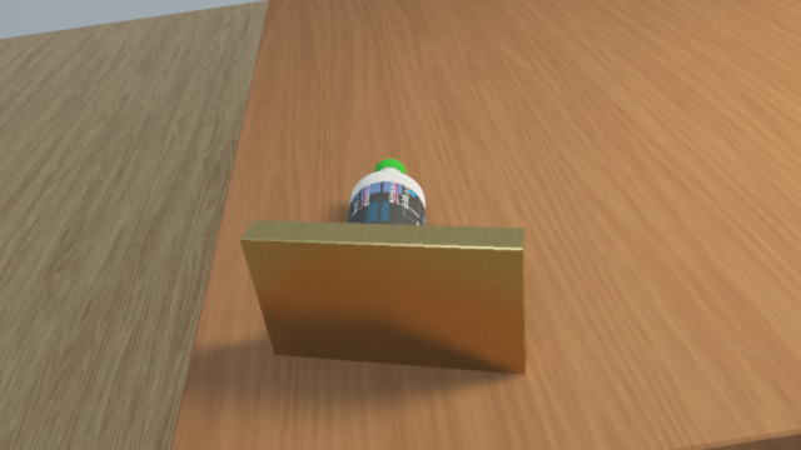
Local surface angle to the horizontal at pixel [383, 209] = 5°
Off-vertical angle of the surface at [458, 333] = 0°
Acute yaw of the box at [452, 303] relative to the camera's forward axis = 73°
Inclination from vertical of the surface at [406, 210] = 52°
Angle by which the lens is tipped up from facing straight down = 56°
